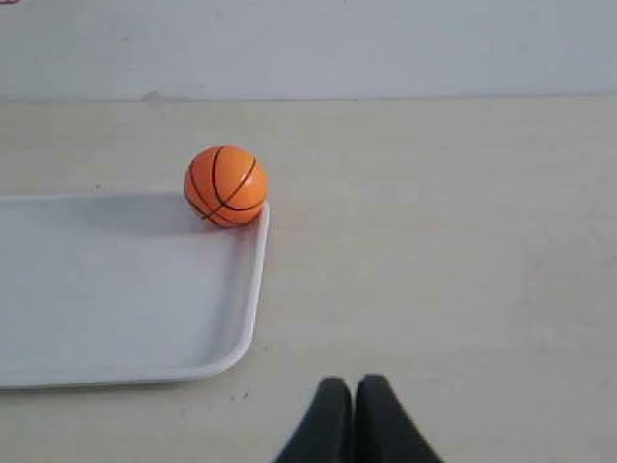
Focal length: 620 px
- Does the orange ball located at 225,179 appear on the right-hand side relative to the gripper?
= no
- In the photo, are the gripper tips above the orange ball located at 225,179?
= no
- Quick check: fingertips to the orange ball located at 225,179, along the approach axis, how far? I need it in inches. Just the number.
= 12
